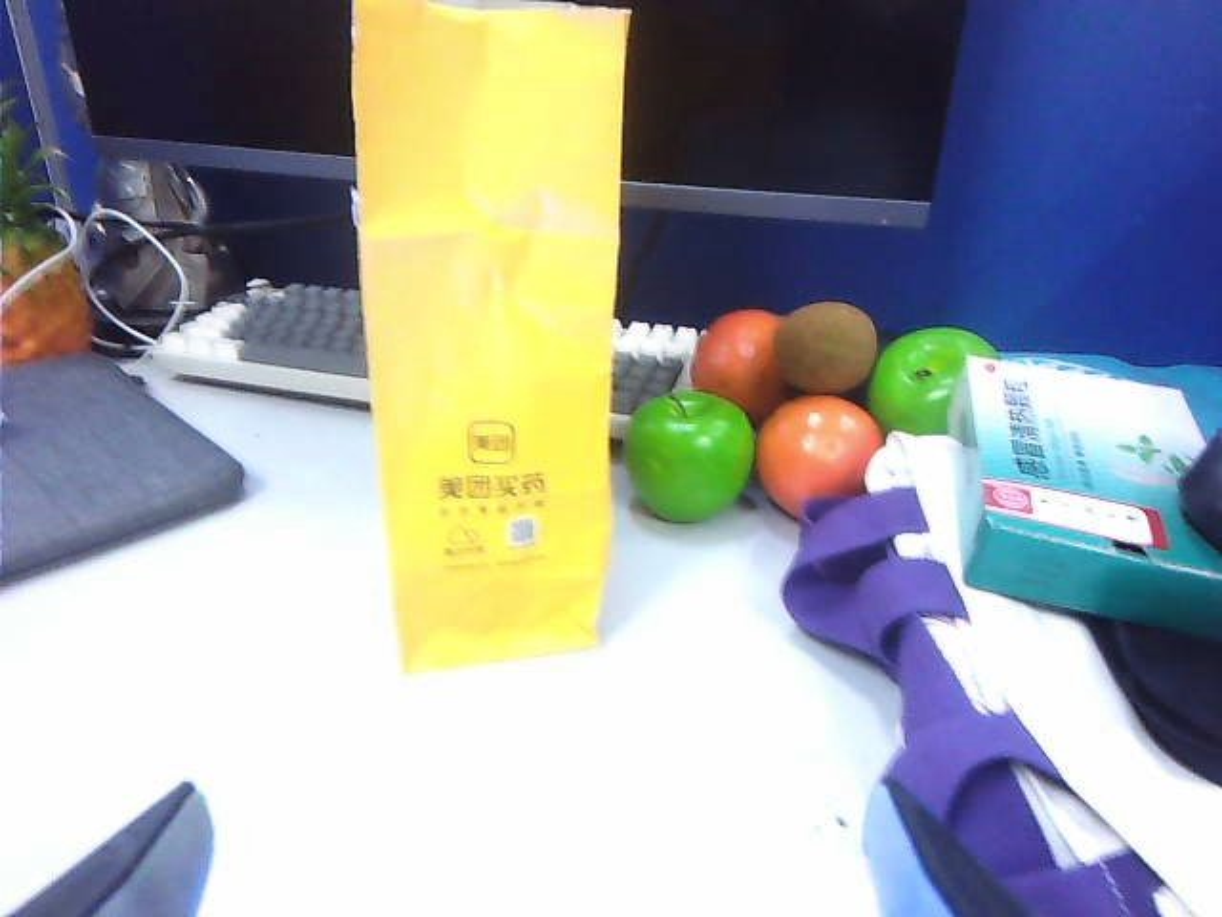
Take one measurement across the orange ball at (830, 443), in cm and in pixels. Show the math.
Real size ≈ 7.3 cm
Edges: (759, 471), (877, 426)
Size in pixels = sqrt((877 - 759)^2 + (471 - 426)^2) = 126 px
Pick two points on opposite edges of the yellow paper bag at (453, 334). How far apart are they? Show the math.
Real size ≈ 9.2 cm
Edges: (367, 334), (608, 334)
Size in pixels = 608 - 367 = 241 px
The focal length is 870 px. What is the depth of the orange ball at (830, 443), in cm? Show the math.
Depth = focal length * real size / size in pixels = 870 * 7.3 / 126 = 50.4 cm
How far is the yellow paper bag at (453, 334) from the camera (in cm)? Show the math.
Depth = focal length * real size / size in pixels = 870 * 9.2 / 241 = 33.2 cm
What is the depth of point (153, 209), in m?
0.733
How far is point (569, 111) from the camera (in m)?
0.308
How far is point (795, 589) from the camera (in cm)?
43.2
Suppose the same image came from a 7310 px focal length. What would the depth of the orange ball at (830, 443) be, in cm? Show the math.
Depth = focal length * real size / size in pixels = 7310 * 7.3 / 126 = 423.5 cm
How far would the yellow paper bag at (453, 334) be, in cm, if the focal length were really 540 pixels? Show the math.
Depth = focal length * real size / size in pixels = 540 * 9.2 / 241 = 20.6 cm
